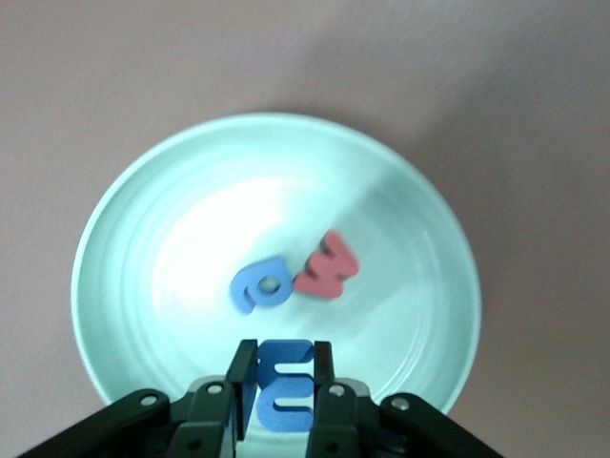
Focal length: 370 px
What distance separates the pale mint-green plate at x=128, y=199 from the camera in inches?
6.9 inches.
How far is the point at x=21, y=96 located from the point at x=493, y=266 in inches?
10.2 inches.
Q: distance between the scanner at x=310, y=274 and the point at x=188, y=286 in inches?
I can't tell, because I don't see any scanner.
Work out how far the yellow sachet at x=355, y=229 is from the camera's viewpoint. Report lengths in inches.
I can't tell, because I don't see any yellow sachet.
